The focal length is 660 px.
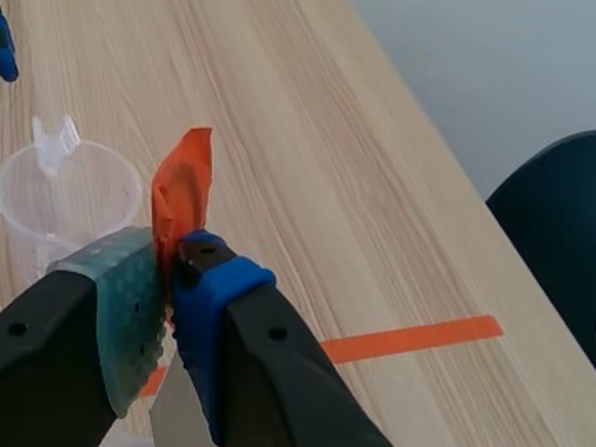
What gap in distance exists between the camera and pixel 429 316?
0.538m

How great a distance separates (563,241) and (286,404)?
25.90 inches

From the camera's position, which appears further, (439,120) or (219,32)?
(439,120)

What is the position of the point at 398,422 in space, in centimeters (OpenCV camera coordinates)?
(7.0, 14.1, 46.6)

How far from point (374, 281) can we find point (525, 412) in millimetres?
149

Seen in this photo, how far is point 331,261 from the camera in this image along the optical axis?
1.797ft

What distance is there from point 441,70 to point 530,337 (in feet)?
2.253

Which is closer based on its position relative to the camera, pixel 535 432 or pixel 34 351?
pixel 34 351

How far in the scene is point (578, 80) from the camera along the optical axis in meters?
1.041

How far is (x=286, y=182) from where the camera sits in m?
0.593

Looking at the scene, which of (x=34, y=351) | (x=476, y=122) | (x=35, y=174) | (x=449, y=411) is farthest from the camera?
(x=476, y=122)

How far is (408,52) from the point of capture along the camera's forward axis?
1150 millimetres

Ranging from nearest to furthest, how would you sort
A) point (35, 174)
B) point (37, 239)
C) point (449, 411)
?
point (37, 239), point (35, 174), point (449, 411)

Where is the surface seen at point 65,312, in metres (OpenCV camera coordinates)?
(-0.033, 0.013, 0.090)

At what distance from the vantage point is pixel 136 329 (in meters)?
0.115

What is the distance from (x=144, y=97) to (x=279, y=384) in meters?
0.576

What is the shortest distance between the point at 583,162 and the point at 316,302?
33.2 cm

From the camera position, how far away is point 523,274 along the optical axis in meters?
0.597

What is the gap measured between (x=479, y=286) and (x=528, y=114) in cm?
62.1

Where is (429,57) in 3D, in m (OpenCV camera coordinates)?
(0.219, -0.280, 1.137)

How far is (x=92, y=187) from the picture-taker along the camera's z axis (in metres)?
0.444

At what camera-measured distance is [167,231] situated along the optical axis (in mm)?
121

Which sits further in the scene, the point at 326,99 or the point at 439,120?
the point at 439,120
